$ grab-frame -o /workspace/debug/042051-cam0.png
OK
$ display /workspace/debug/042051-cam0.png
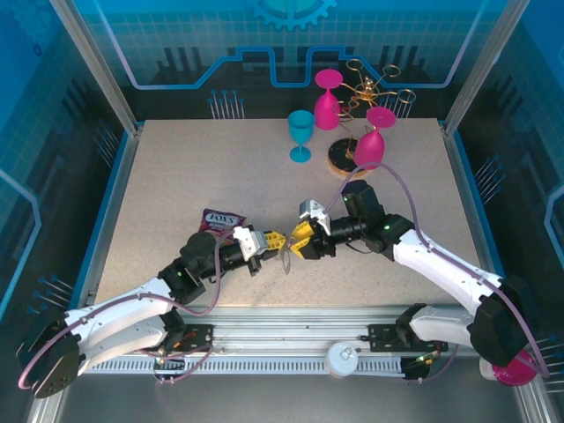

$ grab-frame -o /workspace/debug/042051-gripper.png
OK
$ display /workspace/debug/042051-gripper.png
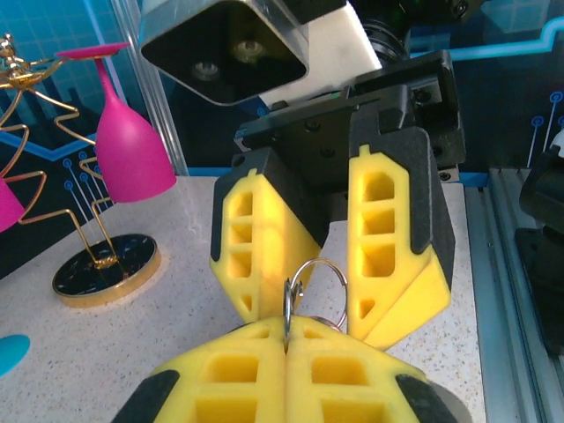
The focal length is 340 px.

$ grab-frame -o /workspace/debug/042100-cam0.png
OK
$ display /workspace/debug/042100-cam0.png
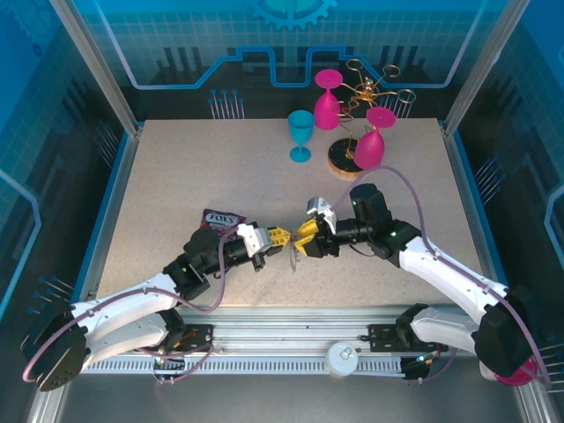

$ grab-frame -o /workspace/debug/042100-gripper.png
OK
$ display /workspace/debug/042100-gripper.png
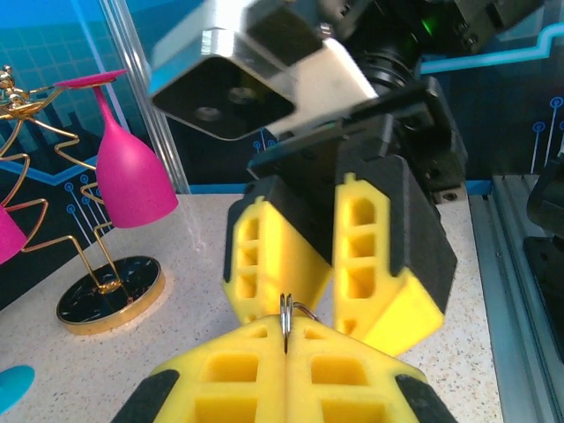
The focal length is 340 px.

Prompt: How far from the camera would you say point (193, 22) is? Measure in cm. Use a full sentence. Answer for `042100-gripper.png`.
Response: Relative to the camera, point (193, 22) sits at a depth of 10.7 cm.

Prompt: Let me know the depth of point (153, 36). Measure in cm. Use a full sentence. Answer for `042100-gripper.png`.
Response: The distance between the lens and point (153, 36) is 74.2 cm.

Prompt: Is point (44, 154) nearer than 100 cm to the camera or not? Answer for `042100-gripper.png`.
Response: yes

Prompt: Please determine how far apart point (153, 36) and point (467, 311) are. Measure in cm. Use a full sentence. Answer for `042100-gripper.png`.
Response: The 3D distance between point (153, 36) and point (467, 311) comes to 78.1 cm.

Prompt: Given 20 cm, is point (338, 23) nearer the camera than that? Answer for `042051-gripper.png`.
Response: yes

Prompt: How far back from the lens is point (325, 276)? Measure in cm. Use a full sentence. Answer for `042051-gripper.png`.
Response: Point (325, 276) lies at roughly 45.1 cm from the camera.

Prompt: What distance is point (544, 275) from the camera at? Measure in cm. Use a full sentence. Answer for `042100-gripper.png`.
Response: The distance between the lens and point (544, 275) is 38.7 cm.

